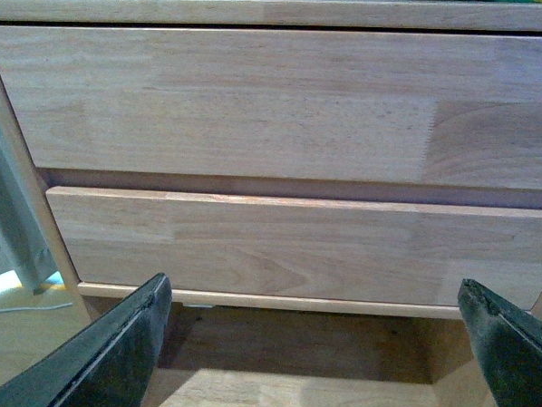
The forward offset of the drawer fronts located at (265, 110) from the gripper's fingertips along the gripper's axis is 24.2cm.
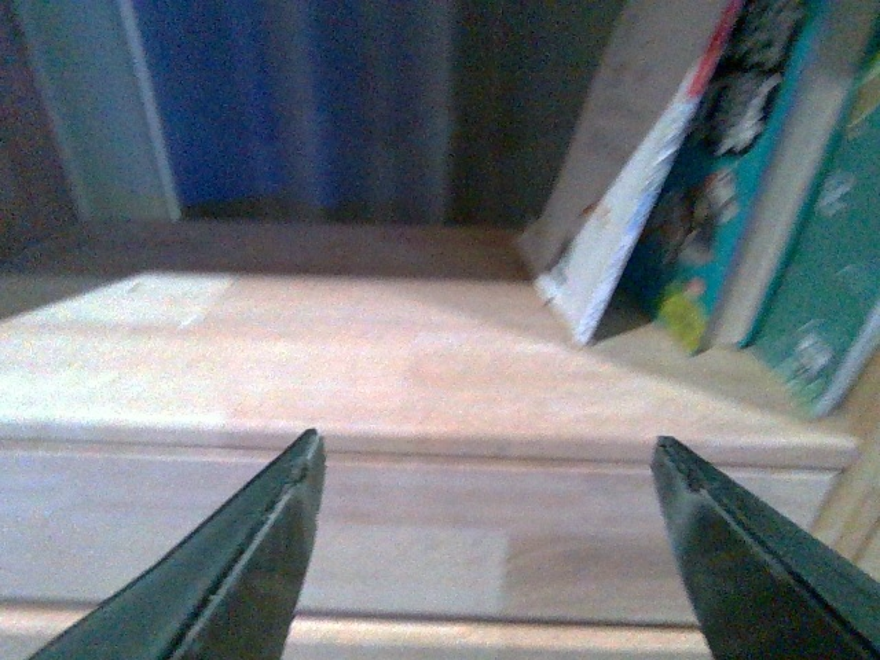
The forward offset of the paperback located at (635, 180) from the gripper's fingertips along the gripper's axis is 22.8cm.
